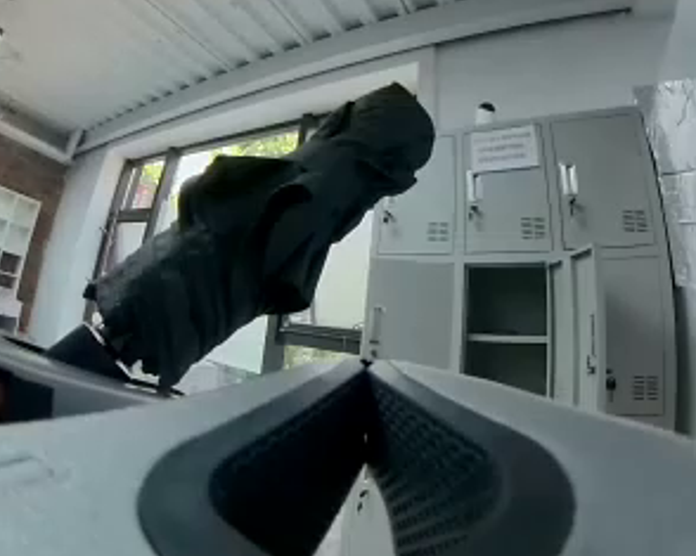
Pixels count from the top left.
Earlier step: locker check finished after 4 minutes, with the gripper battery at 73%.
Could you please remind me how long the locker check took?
4 minutes
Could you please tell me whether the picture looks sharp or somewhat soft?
The picture looks somewhat soft, with fine details such as small text blurred.
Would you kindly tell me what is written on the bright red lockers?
The lockers are actually grey, and the writing on the sign there is too blurry to read.
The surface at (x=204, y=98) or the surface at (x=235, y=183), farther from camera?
Probably the surface at (x=204, y=98).
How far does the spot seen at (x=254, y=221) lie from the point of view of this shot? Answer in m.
Approximately 0.16 m.
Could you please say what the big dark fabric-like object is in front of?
It is in front of the window.
